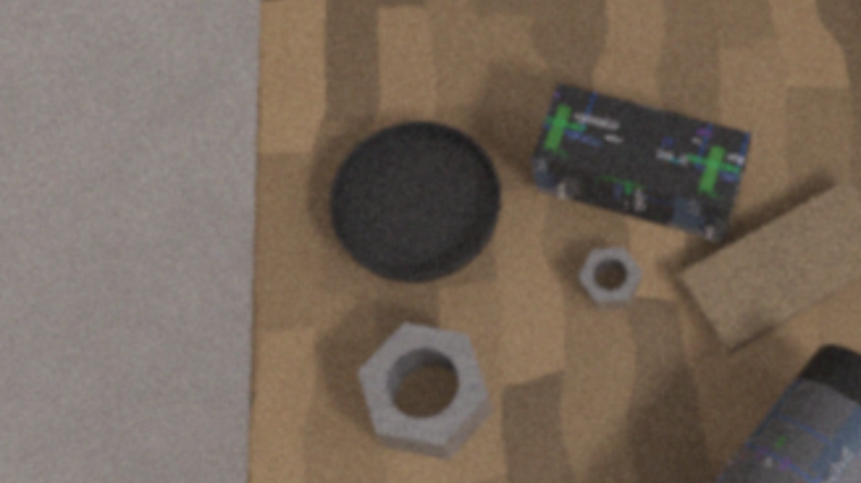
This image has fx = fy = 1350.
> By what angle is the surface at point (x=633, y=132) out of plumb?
around 90 deg
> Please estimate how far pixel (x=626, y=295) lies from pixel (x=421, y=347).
around 7.3 centimeters
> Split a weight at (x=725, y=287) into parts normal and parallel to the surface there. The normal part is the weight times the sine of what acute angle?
around 90 deg
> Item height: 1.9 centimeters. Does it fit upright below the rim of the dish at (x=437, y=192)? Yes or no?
no
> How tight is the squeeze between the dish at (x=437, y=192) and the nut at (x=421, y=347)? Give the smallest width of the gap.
around 1.9 centimeters
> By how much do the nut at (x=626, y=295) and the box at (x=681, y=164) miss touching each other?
around 1.6 centimeters
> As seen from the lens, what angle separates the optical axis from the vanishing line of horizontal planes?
around 66 deg
